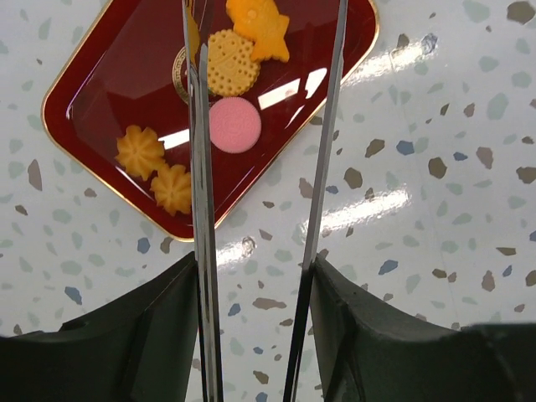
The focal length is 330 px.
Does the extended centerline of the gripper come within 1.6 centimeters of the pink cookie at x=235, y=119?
No.

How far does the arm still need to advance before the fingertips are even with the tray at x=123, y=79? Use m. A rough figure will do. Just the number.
0.17

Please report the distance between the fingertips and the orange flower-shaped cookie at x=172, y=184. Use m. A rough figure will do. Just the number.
0.15

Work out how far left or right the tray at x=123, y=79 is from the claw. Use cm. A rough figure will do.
11 to the left

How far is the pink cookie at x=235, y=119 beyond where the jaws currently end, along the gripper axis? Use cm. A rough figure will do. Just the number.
14

